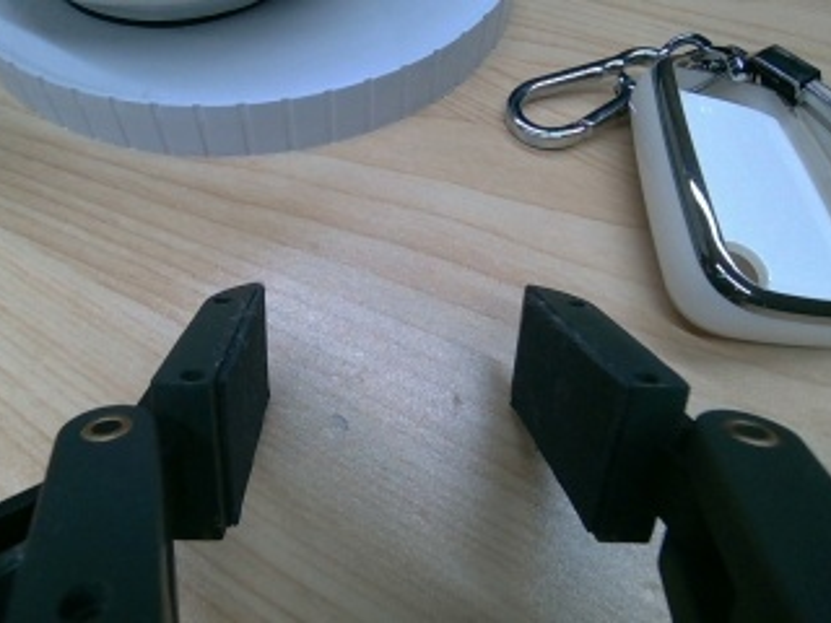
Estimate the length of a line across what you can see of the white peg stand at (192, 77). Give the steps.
Physical span: about 11.8 cm
Edges: (1, 77), (463, 77)
Span in the image = 463 - 1 = 462 px
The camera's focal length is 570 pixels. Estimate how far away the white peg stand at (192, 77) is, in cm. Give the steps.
Distance = focal length * physical span / span in the image = 570 * 11.8 / 462 = 14.6 cm
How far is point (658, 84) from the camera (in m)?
0.125
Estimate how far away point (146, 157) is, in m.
0.139
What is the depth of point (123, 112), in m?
0.131
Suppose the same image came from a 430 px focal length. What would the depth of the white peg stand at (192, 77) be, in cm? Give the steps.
Distance = focal length * physical span / span in the image = 430 * 11.8 / 462 = 11.0 cm
